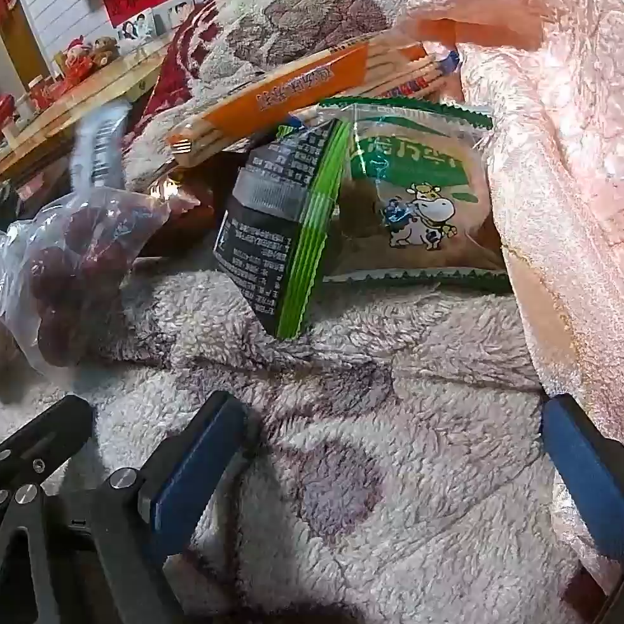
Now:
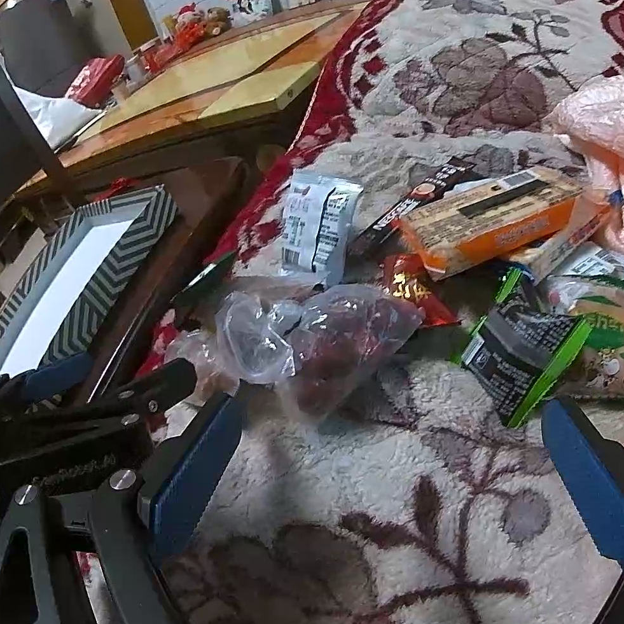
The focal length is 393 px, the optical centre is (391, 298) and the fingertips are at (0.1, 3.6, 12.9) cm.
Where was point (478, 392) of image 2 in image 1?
[235, 295]
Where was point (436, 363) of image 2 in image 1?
[195, 273]
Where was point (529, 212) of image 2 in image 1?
[304, 63]
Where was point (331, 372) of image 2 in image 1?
[61, 300]
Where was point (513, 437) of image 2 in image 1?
[292, 355]
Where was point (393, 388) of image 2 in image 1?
[135, 312]
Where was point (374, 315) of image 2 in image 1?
[103, 217]
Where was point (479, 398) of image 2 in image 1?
[237, 303]
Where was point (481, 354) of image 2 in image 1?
[223, 231]
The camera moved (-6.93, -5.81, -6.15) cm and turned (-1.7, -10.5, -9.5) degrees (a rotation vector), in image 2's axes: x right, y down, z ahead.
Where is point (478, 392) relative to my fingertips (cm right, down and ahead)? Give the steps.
Match in image 1: (235, 295)
Lens distortion: small
With the camera's turn undone = (235, 295) rotated by (1.7, 10.5, 9.5) degrees = (316, 265)
Disparity in x = 316 − 478 = -162 px
Pixels from centre = 316 − 391 = -75 px
Depth = (focal length × move right − pixels from centre × move ahead) ÷ disparity = (393 × (-6.93) − (-75) × (-6.15)) ÷ (-162) = (-2723.49 − 461.25) ÷ (-162) = -3184.74 ÷ (-162) = 19.7 cm
Right of the camera ≈ 4.5 cm
Down from the camera ≈ 4.9 cm
From the fingertips = (right, down, depth) − fingertips = (4.5, 4.9, 19.7) − (0.1, 3.6, 12.9) = (4.4, 1.3, 6.8) cm
If I closed now, would that point be between the fingertips? no
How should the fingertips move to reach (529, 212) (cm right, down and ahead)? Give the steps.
Match in image 1: (304, 63)
Lens distortion: too large to triangulate
Estimated depth ≈ 20.3 cm
Right of the camera ≈ 7.6 cm
Down from the camera ≈ -4.8 cm
From the fingertips = (right, down, depth) − fingertips = (7.6, -4.8, 20.3) − (0.1, 3.6, 12.9) = (7.5, -8.4, 7.4) cm
If I closed now, would that point be between the fingertips? no
